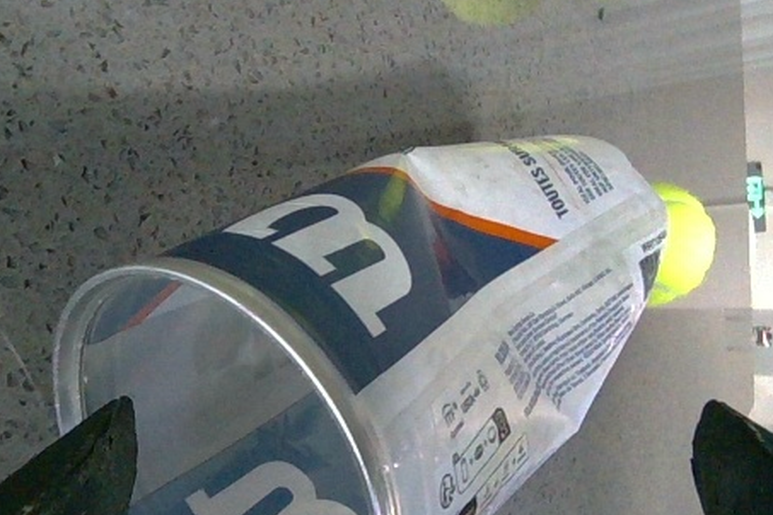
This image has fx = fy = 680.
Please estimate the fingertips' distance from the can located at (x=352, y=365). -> 1.2cm, roughly.
